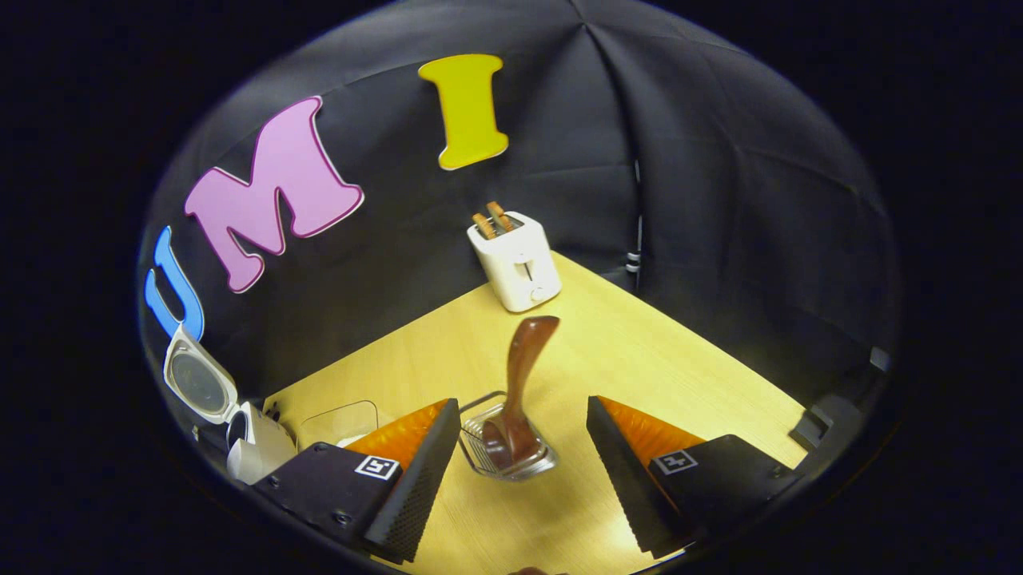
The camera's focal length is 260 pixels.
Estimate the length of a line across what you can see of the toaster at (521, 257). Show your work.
Real size ≈ 12.3 cm
Edges: (486, 273), (548, 245)
Size in the image = √((548 − 486)² + (273 − 245)²) = 68 px
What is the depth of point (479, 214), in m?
0.521
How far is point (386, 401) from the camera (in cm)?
40.7
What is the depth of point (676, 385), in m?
0.264
